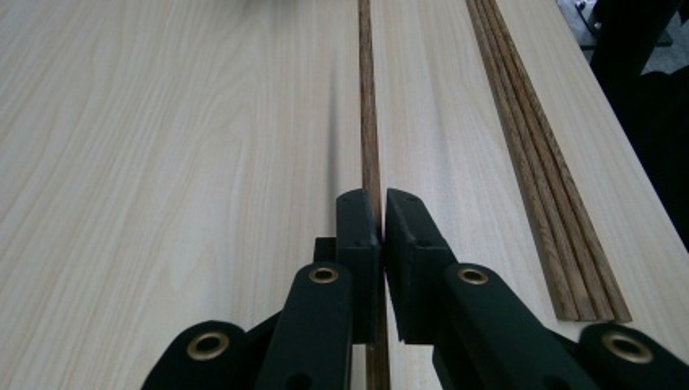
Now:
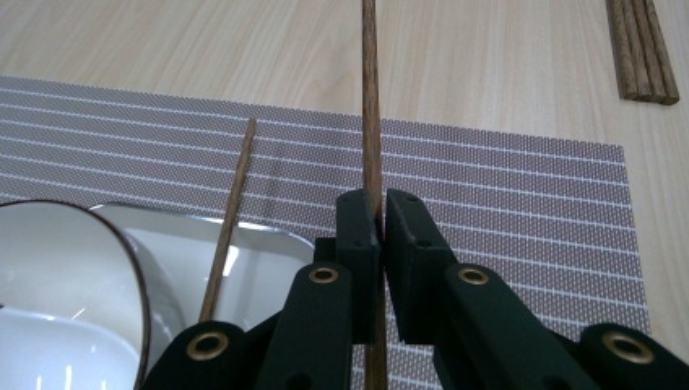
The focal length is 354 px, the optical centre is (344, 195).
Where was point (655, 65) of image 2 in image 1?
[589, 263]
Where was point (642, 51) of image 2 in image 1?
[568, 238]
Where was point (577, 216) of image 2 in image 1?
out of view
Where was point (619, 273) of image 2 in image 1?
out of view
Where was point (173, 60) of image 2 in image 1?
out of view
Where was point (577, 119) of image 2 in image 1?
hidden
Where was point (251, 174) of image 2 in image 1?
out of view
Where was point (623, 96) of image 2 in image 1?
[560, 317]
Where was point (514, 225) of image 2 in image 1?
out of view
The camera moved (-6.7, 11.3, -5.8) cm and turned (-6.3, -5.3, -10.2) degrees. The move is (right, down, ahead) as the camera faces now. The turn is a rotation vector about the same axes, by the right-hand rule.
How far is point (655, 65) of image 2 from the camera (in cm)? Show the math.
Match in image 1: (589, 263)
Lens distortion: small
With the camera's turn undone = (589, 263) rotated by (6.3, 5.3, 10.2) degrees = (621, 274)
Disparity in y = 274 - 65 = 209 px
Pixels from centre = 274 - 195 = 79 px
Depth = (focal length · move down - pixels from centre · move ahead) / disparity = (354 · 11.3 - 79 · (-5.8)) / 209 = (4000.2 - (-458.2)) / 209 = 4458.4 / 209 = 21.3 cm
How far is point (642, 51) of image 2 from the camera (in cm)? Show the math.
Match in image 1: (568, 238)
Lens distortion: small
With the camera's turn undone = (568, 238) rotated by (6.3, 5.3, 10.2) degrees = (605, 244)
Disparity in y = 244 - 51 = 193 px
Pixels from centre = 244 - 195 = 49 px
Depth = (focal length · move down - pixels from centre · move ahead) / disparity = (354 · 11.3 - 49 · (-5.8)) / 193 = (4000.2 - (-284.2)) / 193 = 4284.4 / 193 = 22.2 cm
